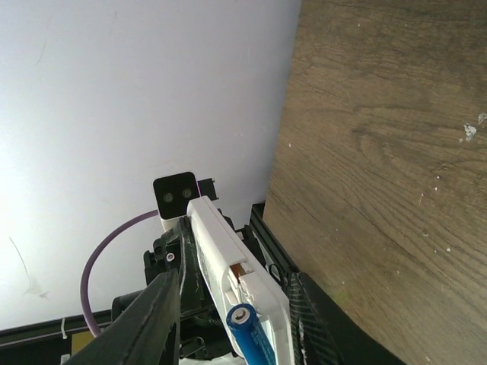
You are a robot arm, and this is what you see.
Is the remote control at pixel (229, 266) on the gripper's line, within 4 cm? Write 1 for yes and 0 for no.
1

